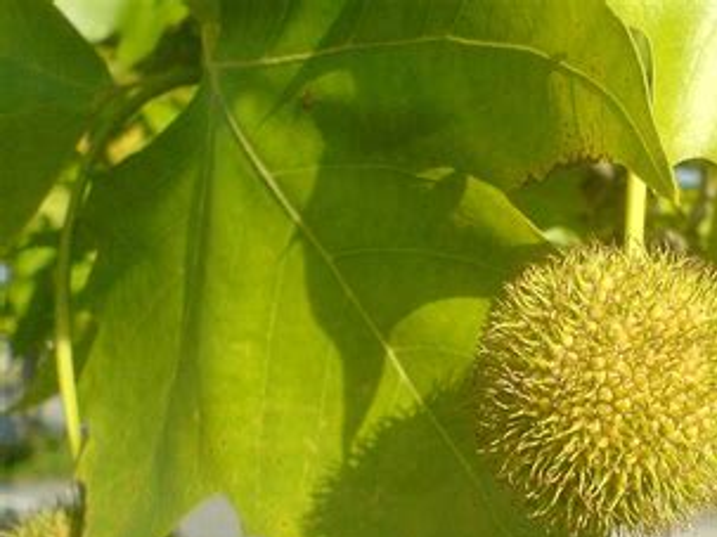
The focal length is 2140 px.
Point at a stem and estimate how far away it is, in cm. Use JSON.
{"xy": [69, 225], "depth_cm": 24.9}
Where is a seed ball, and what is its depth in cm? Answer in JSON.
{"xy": [623, 391], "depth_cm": 21.7}
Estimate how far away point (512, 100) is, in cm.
20.5
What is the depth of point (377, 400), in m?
0.231
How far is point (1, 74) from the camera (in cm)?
24.9
